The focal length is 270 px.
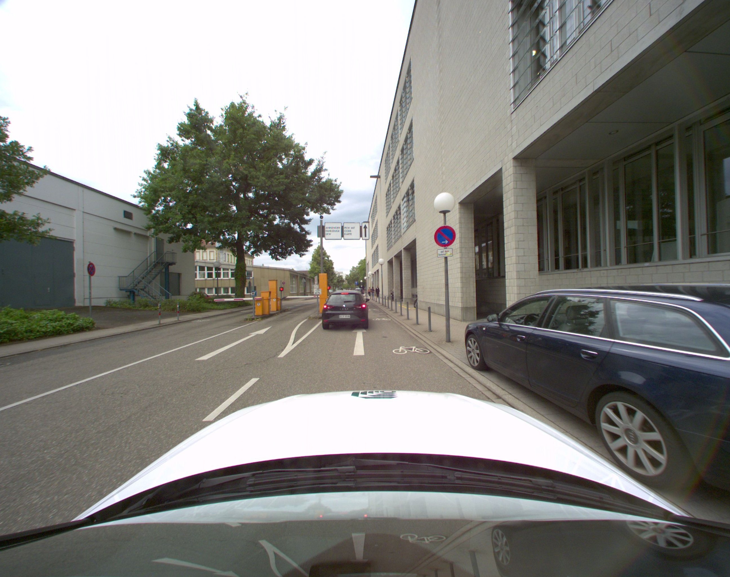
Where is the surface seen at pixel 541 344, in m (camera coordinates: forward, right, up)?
(3.10, 1.94, -0.64)

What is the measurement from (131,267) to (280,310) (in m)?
14.4

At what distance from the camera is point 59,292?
16734mm

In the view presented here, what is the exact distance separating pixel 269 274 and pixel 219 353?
39.1m

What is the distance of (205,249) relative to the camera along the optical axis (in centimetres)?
2027

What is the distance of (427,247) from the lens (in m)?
15.7

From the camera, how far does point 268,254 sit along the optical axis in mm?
31935

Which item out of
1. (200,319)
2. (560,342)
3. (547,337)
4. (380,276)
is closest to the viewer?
(560,342)

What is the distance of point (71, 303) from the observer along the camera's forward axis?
1744 cm

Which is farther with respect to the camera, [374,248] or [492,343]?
[374,248]

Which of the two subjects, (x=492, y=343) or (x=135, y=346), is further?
(x=135, y=346)

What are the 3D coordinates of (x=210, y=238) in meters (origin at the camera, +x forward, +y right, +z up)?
(20.66, -12.10, 3.64)

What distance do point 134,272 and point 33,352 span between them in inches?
721

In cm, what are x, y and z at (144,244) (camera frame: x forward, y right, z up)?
(2361, -1949, 361)

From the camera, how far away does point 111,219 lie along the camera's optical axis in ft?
66.9

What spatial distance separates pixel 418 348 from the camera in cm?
690

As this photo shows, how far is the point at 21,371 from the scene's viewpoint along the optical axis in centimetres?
554

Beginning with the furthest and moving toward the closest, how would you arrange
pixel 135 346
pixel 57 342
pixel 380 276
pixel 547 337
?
pixel 380 276, pixel 57 342, pixel 135 346, pixel 547 337

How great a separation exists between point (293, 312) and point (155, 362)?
12165 millimetres

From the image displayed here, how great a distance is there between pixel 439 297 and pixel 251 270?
37.2 m

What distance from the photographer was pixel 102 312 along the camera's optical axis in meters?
15.6

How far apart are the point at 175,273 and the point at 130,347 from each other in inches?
932

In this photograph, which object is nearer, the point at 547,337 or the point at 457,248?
the point at 547,337
